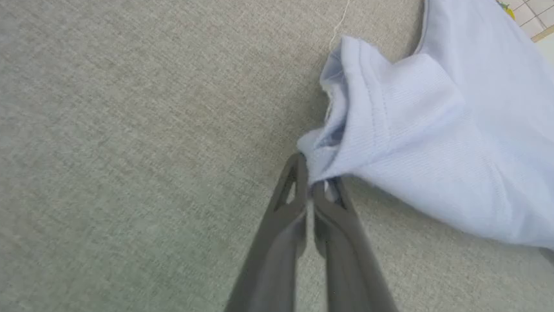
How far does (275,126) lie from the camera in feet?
0.511

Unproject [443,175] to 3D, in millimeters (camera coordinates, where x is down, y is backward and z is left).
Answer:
(8, -132, -73)

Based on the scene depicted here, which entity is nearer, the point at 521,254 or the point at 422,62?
the point at 422,62

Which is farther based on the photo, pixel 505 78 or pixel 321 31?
pixel 505 78

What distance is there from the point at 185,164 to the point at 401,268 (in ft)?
0.403

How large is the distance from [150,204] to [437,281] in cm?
15.6

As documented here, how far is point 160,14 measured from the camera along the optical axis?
0.477 feet

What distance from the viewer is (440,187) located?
0.131 meters

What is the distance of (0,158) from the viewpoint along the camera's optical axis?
0.369ft

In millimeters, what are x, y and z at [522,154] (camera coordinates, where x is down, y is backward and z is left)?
(-1, -195, -163)

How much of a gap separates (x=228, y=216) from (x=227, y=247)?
0.013 m

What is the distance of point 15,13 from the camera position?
12.2 centimetres

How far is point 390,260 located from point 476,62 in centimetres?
17.1

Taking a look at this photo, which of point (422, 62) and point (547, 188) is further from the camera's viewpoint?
point (547, 188)

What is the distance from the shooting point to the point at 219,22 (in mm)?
158

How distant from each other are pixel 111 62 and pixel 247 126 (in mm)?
62

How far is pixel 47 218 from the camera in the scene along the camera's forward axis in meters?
0.116

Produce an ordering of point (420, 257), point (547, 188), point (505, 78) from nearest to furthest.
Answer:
1. point (420, 257)
2. point (547, 188)
3. point (505, 78)

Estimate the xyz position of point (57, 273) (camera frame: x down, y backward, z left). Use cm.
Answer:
(4.1, -11.5, 7.7)

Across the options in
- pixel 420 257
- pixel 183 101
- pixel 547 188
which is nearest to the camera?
pixel 183 101

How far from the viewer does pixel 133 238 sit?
0.125 m

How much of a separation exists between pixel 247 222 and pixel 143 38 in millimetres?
93

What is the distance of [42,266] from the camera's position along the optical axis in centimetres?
11.4
